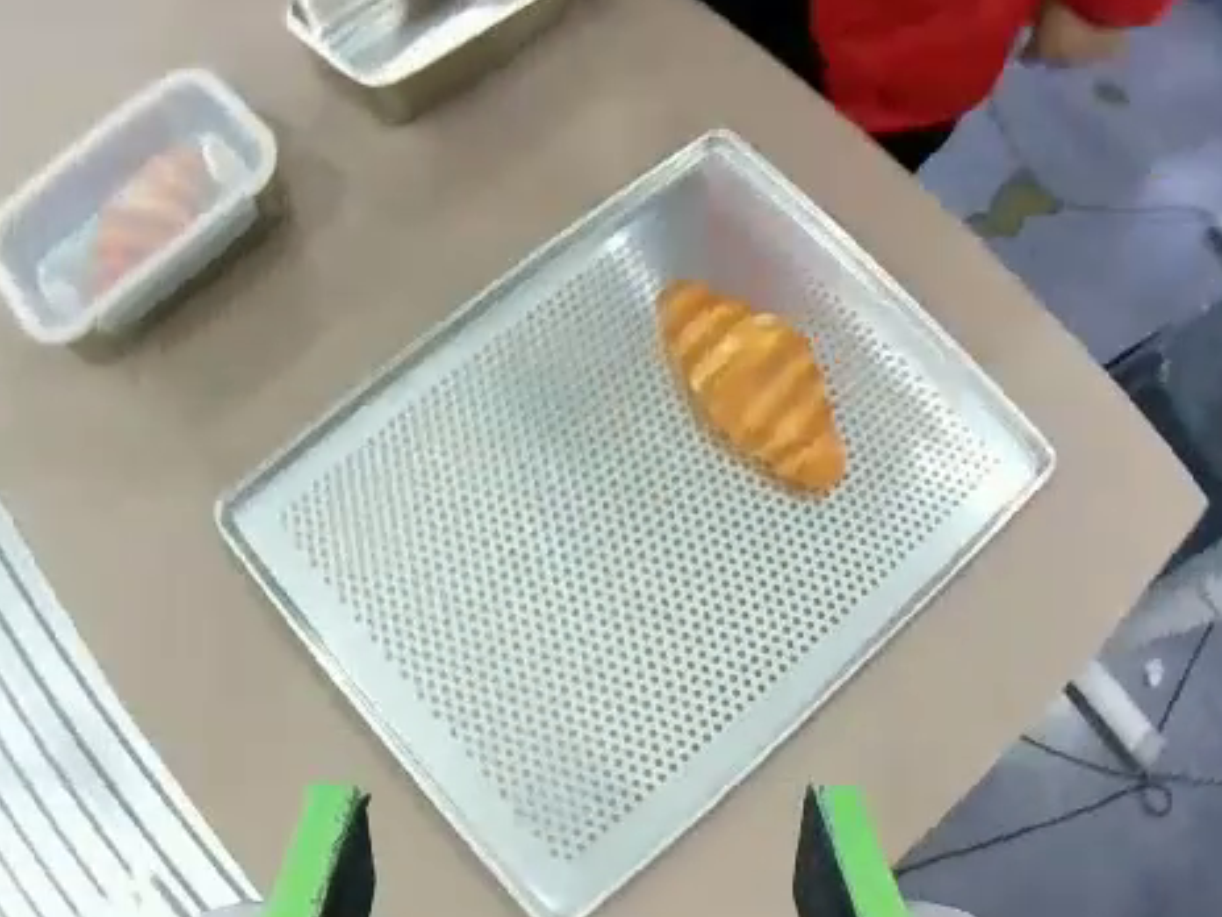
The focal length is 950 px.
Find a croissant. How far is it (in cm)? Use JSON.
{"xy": [749, 386], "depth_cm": 50.7}
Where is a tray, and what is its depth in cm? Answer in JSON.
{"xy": [530, 586], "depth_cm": 52.5}
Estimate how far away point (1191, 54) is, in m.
1.727
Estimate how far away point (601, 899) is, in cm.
47.7
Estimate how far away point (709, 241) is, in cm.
57.6
